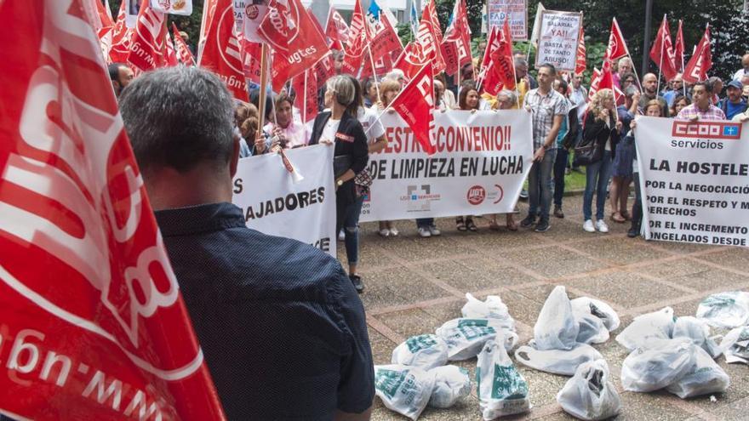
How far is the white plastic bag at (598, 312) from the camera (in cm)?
544.9
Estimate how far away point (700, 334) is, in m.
4.895
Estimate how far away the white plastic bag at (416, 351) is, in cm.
455.5
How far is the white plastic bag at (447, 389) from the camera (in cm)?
417.6
